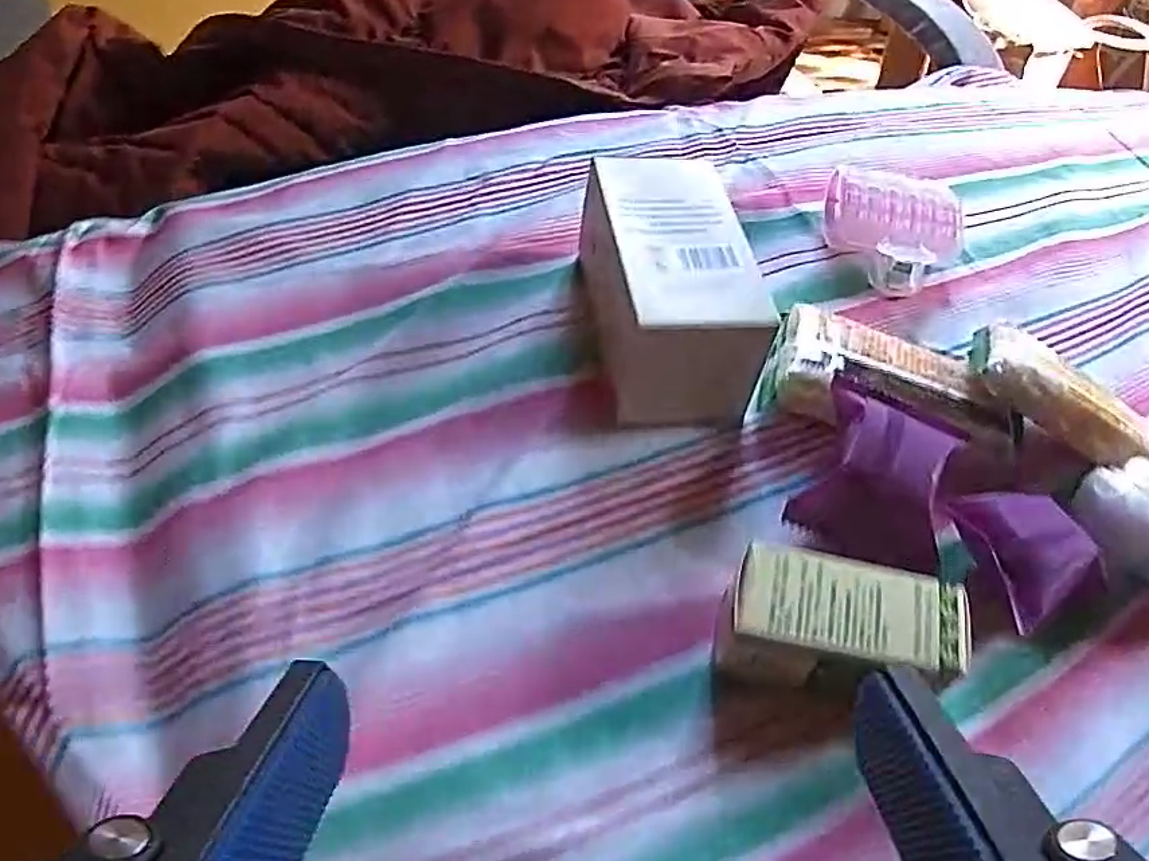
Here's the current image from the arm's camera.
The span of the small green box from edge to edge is 0.037 meters.
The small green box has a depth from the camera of 0.223 meters.
